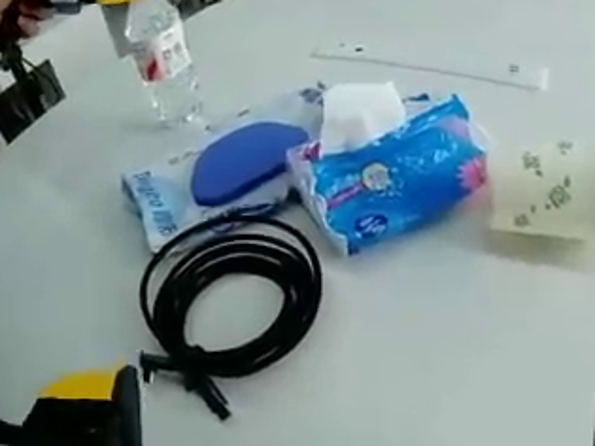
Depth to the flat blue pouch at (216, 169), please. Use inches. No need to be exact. 13in.
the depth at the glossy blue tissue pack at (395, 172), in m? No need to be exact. 0.27m.
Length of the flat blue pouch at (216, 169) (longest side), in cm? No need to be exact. 11cm.
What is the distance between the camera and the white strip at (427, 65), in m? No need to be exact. 0.46m.
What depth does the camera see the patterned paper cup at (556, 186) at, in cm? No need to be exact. 22cm.
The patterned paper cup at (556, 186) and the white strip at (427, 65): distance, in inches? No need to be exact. 11in.
